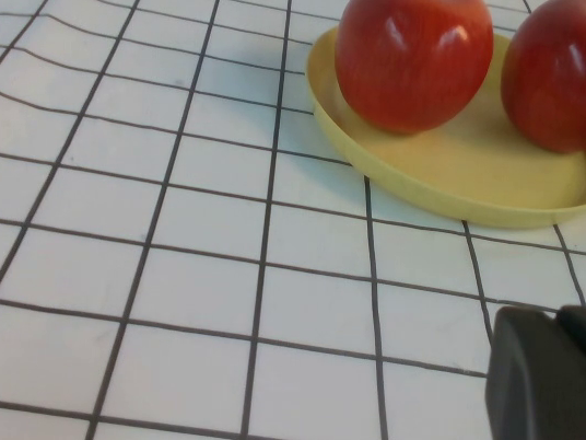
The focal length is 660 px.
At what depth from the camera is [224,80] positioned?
14.79 inches

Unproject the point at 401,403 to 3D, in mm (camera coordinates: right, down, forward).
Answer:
(39, 66, 240)

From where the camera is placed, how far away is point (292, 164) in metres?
0.330

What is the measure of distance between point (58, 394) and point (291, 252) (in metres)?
0.110

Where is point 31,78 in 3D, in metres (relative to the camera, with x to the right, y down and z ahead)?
(-0.135, -0.073, 0.344)

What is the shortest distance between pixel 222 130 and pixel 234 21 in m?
0.122

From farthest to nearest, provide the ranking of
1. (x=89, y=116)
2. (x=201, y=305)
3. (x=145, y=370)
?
1. (x=89, y=116)
2. (x=201, y=305)
3. (x=145, y=370)

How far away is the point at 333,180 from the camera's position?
0.327m

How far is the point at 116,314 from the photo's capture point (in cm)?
24.6

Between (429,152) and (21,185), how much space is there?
203 mm

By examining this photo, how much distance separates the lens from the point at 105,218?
28.1cm

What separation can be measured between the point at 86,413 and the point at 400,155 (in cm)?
20.5

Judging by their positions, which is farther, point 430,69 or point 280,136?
point 280,136

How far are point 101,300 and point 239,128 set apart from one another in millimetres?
131

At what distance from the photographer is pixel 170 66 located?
14.86 inches

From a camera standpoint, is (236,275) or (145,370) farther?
(236,275)

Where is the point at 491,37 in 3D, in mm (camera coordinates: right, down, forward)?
(99, -91, 330)

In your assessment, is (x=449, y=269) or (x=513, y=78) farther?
(x=513, y=78)

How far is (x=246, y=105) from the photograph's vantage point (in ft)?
1.184

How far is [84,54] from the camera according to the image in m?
0.370

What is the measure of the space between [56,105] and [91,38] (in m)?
0.069

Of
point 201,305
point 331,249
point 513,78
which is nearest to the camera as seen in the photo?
point 201,305

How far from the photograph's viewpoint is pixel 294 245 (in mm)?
289
